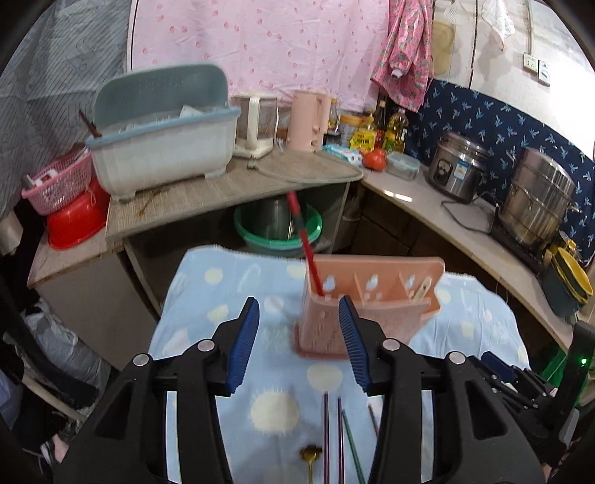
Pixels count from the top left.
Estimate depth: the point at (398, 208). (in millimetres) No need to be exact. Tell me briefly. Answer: About 822 mm.
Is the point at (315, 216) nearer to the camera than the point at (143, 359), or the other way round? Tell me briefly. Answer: The point at (143, 359), I think.
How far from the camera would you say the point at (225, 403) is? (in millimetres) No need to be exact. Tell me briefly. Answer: Roughly 225 mm.
